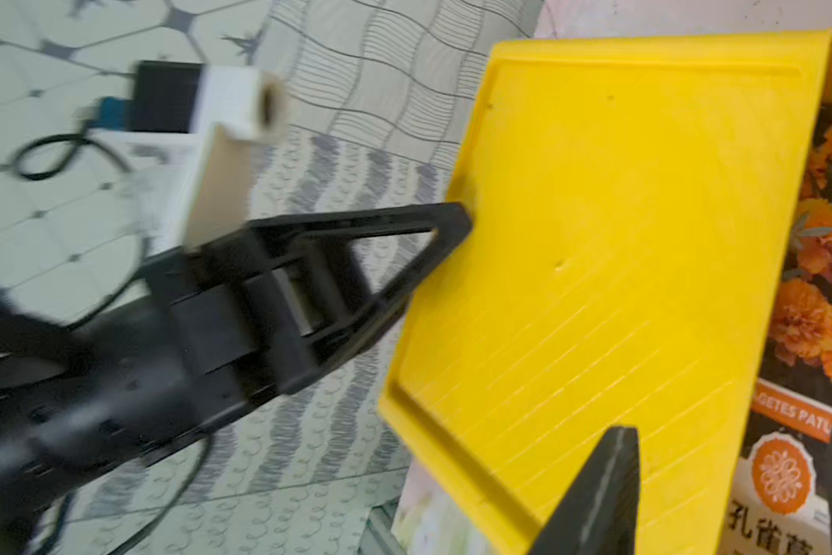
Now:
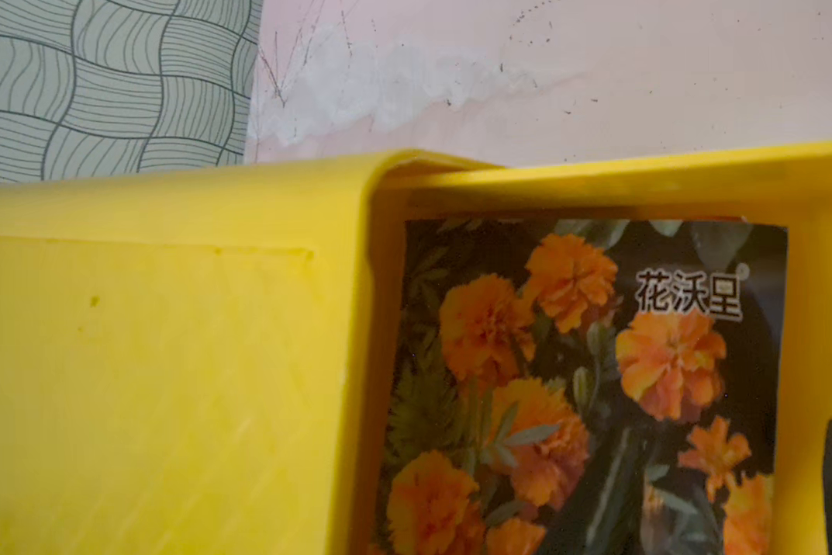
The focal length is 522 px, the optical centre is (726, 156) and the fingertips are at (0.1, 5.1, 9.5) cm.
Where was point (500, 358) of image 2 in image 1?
[805, 184]
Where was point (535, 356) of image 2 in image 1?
[825, 186]
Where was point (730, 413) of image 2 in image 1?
out of view
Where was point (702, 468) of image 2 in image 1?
out of view
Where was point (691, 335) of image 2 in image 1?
out of view
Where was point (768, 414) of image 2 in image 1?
out of view
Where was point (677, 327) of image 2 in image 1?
out of view
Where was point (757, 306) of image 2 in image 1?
out of view
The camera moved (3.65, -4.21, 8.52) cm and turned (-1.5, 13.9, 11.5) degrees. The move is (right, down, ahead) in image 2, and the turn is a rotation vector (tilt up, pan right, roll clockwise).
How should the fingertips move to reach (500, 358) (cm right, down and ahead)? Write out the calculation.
In image 1: (805, 184)
Lens distortion: small
Without the rotation = (805, 184) rotated by (1.5, -13.9, -11.5) degrees = (681, 167)
Shift in y = 167 - 358 = -191 px
Pixels from centre = 167 - 156 = 11 px
Depth = (focal length * move down - pixels from centre * move ahead) / shift = (522 * (-4.21) - 11 * 8.52) / (-191) = (-2197.62 - 93.72) / (-191) = -2291.34 / (-191) = 12.0 cm
Right of the camera ≈ -5.2 cm
Down from the camera ≈ 4.3 cm
Offset = (right, down, depth) - fingertips = (-5.2, 4.3, 12.0) - (0.1, 5.1, 9.5) = (-5.3, -0.8, 2.5) cm
Is that point where the fingertips would close? no
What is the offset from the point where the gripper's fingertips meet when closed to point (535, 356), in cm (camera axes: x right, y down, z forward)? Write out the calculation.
In image 1: (825, 186)
Lens distortion: small
Without the rotation = (825, 186) rotated by (1.5, -13.9, -11.5) degrees = (701, 165)
Shift in y = 165 - 356 = -191 px
Pixels from centre = 165 - 156 = 9 px
Depth = (focal length * move down - pixels from centre * move ahead) / shift = (522 * (-4.21) - 9 * 8.52) / (-191) = (-2197.62 - 76.68) / (-191) = -2274.3 / (-191) = 11.9 cm
Right of the camera ≈ -4.4 cm
Down from the camera ≈ 4.3 cm
Offset = (right, down, depth) - fingertips = (-4.4, 4.3, 11.9) - (0.1, 5.1, 9.5) = (-4.5, -0.8, 2.4) cm
Is that point where the fingertips would close? no
